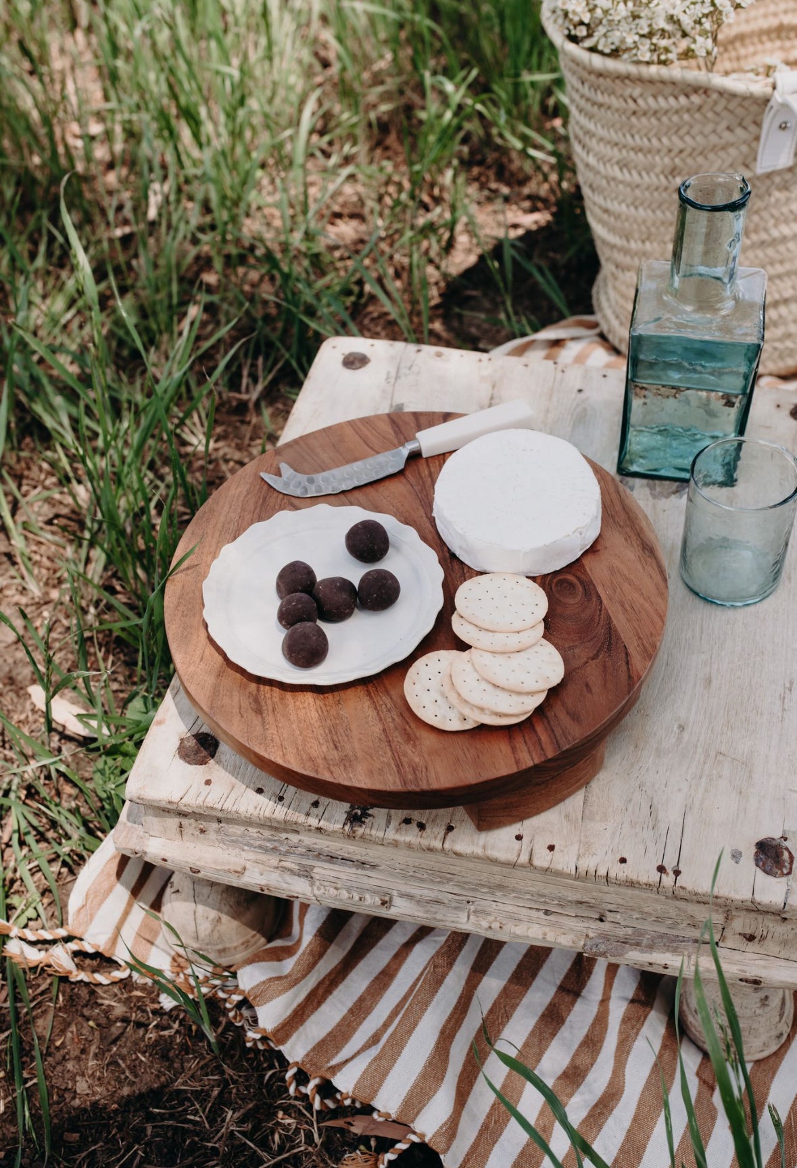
Comparing the cheese knife at 401,453 with the round cracker at 489,691, the object at greater depth is the cheese knife.
From the viewpoint of this photo, the round wooden serving board at 375,708 is 102.2 centimetres away.
Looking at the white ceramic plate at 328,557 and the spot at pixel 574,403, the one further back is the spot at pixel 574,403.
The Euclidean distance from the cheese knife at 401,453 to the round cracker at 489,691 measures 25.1 centimetres.
The white rind cheese at 518,502 has a depth from the camera of 109.6 centimetres.
